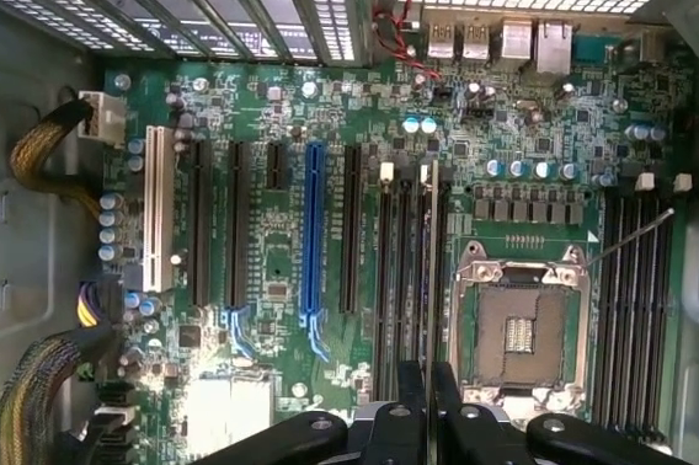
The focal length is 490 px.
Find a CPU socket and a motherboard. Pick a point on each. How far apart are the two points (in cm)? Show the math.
CPU socket: at (521, 330), depth ≈ 26.9 cm
Motherboard: at (303, 335), depth ≈ 26.8 cm
Gap across the image ≈ 12.1 cm
Depth gap = 26.9 - 26.8 = 0.1 cm
Total distance = sqrt(gap across the image^2 + depth gap^2) = sqrt(12.1^2 + 0.1^2) = 12.1 cm
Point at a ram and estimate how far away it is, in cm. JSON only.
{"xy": [430, 284], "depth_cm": 26.2}
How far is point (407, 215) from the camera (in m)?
0.262
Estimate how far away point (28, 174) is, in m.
0.198
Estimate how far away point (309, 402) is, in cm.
27.0
